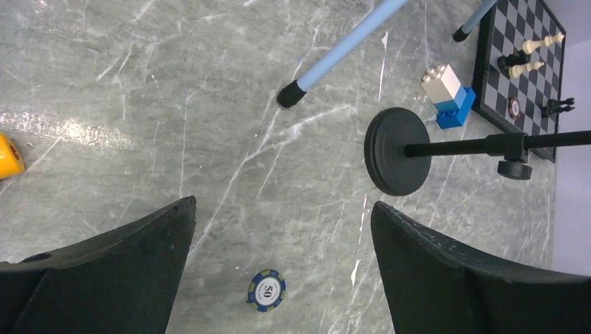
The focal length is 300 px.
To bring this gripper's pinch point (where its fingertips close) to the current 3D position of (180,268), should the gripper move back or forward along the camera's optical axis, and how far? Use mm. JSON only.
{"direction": "back", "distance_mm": 18}

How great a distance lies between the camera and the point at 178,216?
4.96 inches

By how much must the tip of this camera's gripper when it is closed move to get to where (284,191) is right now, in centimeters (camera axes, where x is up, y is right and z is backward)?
(-0.6, -0.4, -15.8)

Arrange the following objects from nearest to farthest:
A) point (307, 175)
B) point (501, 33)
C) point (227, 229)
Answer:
1. point (227, 229)
2. point (307, 175)
3. point (501, 33)

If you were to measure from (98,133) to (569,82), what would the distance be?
996 mm

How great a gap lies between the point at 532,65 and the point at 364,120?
0.38 metres

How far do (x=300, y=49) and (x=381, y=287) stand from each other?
303 mm

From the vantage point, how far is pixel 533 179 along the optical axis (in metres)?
0.62

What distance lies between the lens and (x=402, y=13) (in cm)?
41.3

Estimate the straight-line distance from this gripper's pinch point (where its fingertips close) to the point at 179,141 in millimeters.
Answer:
145

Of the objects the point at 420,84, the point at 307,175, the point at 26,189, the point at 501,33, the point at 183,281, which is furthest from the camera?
the point at 501,33

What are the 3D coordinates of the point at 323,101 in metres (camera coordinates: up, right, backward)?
(0.076, 0.032, -0.337)

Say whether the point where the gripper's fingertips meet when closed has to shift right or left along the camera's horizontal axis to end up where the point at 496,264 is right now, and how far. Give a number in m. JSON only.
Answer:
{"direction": "right", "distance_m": 0.056}

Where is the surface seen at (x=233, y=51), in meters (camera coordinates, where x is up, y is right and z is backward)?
(0.111, -0.058, -0.282)

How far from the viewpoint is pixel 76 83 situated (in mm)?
218

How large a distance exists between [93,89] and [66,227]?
10.3 cm

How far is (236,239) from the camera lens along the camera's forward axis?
0.917 feet

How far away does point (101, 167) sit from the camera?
0.737 feet

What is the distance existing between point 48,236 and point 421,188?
415mm

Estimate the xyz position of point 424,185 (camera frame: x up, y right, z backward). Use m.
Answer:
(-0.024, 0.186, -0.430)

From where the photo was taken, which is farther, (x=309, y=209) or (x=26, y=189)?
(x=309, y=209)

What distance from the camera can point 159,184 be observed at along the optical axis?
24.6 centimetres

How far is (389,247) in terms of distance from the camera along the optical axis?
11.8 centimetres

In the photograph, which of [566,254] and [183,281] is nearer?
[183,281]

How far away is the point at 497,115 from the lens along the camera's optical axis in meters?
0.51

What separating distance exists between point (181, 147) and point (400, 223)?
0.664 feet

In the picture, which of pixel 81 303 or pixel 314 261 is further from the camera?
pixel 314 261
